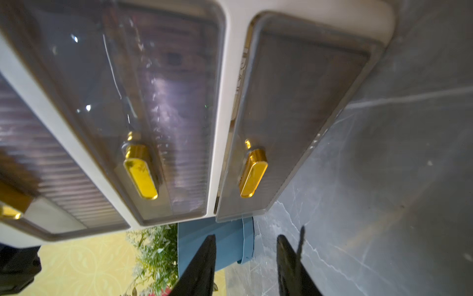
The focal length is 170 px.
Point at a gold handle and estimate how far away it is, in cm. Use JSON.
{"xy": [137, 156], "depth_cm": 9.6}
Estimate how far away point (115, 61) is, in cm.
6.7
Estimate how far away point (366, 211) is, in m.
0.103
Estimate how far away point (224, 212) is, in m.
0.183
